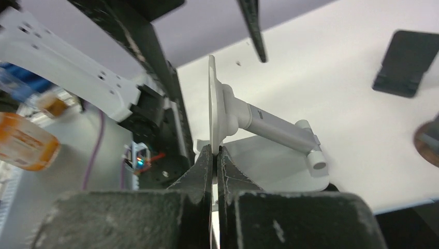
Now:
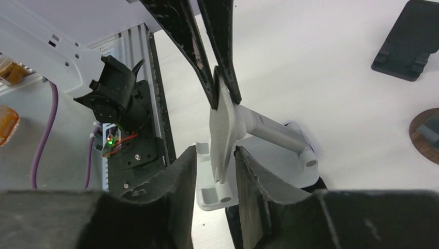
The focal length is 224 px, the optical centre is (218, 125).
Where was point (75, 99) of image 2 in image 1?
[117, 122]
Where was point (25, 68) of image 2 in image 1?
[65, 102]
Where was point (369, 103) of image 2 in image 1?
[373, 118]
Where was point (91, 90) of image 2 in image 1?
[131, 112]
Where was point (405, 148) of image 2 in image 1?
[411, 156]
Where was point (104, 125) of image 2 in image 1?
[134, 148]
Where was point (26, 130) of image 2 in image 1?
[64, 155]
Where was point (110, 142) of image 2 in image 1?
[139, 162]
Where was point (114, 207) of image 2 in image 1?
on the gripper
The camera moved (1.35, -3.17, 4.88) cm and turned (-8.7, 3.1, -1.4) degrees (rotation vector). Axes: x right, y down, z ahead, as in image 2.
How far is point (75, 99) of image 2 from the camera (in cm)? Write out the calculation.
In image 1: (117, 122)
Lens distortion: small
Without the rotation = (117, 122) rotated by (8.7, -3.1, 1.4) degrees = (101, 84)
Parallax in x = 101 - 75 = 26 px
Pixels from centre = 101 - 218 = -117 px
Depth = (focal length * move right - pixels from centre * move ahead) / parallax = (224 * 1.35 - (-117) * 4.88) / 26 = (302.4 - (-570.96)) / 26 = 873.36 / 26 = 33.6 cm
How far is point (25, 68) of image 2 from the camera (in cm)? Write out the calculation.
In image 1: (65, 102)
Lens distortion: small
Without the rotation = (65, 102) rotated by (8.7, -3.1, 1.4) degrees = (43, 61)
Parallax in x = 43 - 25 = 18 px
Pixels from centre = 43 - 218 = -175 px
Depth = (focal length * move right - pixels from centre * move ahead) / parallax = (224 * 1.35 - (-175) * 4.88) / 18 = (302.4 - (-854)) / 18 = 1156.4 / 18 = 64.2 cm
